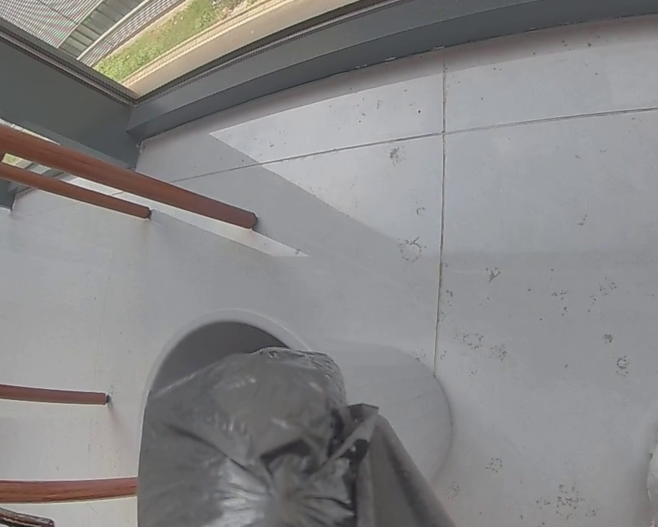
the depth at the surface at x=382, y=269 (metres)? Maybe 0.476 metres.
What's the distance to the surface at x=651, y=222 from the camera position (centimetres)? Somewhere near 31.2 centimetres.
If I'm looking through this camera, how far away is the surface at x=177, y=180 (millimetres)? That's 778 millimetres.
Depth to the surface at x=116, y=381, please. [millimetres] The camera is 762 millimetres from the surface at x=116, y=381.
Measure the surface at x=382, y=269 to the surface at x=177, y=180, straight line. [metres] Roughly 0.530 metres.
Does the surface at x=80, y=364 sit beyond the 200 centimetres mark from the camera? no
